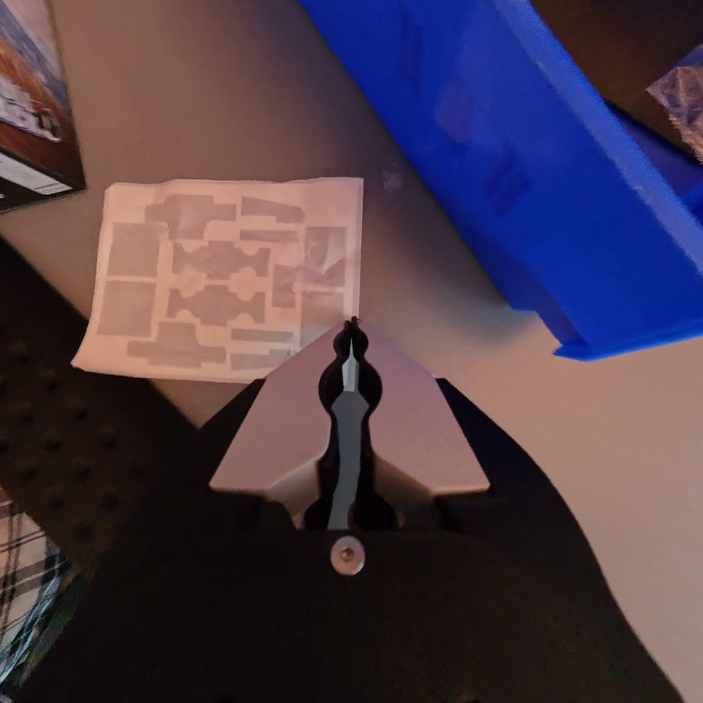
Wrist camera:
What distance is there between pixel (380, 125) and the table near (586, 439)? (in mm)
186 millimeters
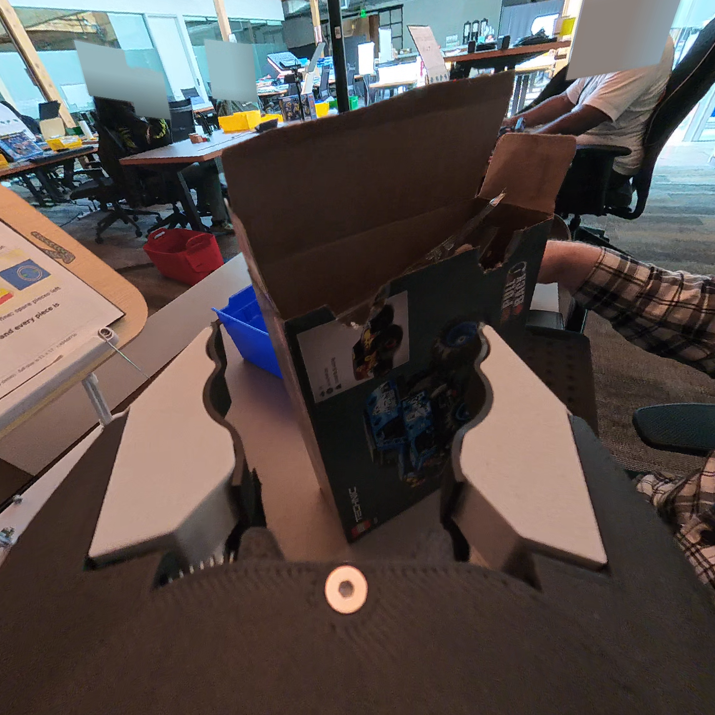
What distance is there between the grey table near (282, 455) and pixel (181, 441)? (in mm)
353 millimeters
